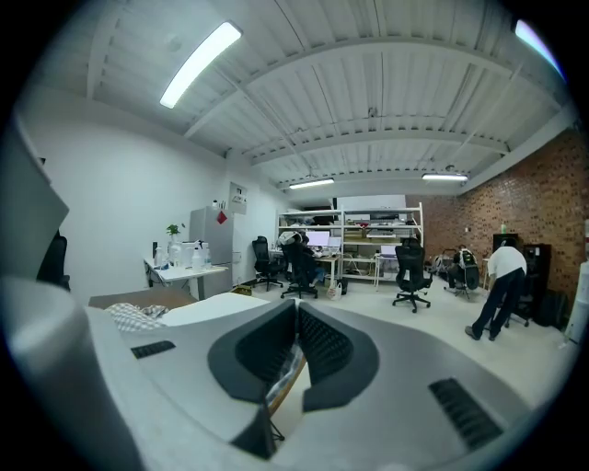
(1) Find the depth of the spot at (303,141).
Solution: Approximately 222 centimeters.
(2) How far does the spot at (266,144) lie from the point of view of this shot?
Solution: Around 232 centimeters.
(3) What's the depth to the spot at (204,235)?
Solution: It's roughly 164 centimeters from the lens.
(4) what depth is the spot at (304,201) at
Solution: Close to 462 centimeters.
